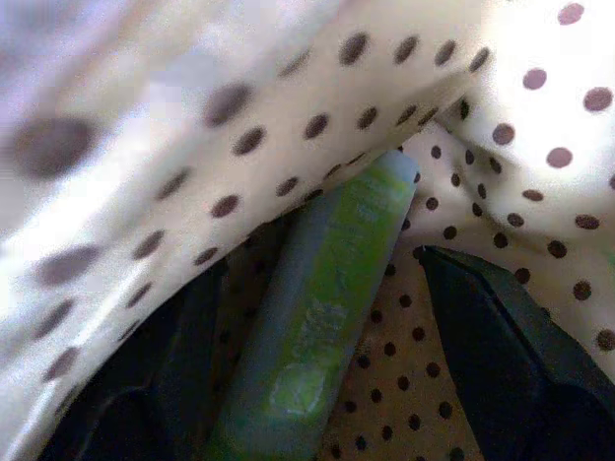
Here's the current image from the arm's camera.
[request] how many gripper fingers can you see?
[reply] two
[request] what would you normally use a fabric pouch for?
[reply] carrying small items
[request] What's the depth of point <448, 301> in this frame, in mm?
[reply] 86mm
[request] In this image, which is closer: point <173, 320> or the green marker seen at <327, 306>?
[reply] Point <173, 320>
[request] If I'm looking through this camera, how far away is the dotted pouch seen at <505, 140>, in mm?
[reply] 81mm
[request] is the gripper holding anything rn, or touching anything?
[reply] It isn't gripping anything, but its dark fingers look to be up against the spotted fabric.
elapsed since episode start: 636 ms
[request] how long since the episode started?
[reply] It's been 636 ms since the episode started.
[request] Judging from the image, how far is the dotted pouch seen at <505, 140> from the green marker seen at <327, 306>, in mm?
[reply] 53mm
